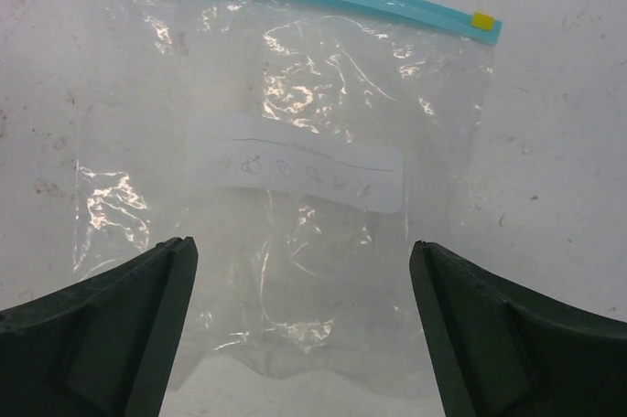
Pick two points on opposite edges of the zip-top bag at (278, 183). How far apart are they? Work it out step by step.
Actual span ~ 26.0 cm
Opposite edges: (79, 165), (451, 200)
Span in the image = sqrt((451 - 79)**2 + (200 - 165)**2) = 374 px
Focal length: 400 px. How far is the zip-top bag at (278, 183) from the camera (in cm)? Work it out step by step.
Distance = focal length * actual span / span in the image = 400 * 26.0 / 374 = 27.8 cm
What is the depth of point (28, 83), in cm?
26.3
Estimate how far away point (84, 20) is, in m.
0.260
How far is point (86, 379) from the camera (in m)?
0.077
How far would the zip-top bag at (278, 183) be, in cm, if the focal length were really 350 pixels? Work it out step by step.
Distance = focal length * actual span / span in the image = 350 * 26.0 / 374 = 24.3 cm
